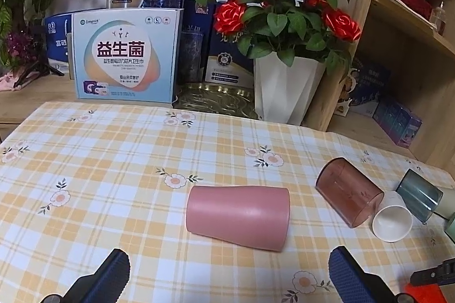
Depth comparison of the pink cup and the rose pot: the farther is the rose pot.
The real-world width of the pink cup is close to 63 mm.
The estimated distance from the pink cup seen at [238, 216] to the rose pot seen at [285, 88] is 351 mm.
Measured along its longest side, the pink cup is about 106 mm.
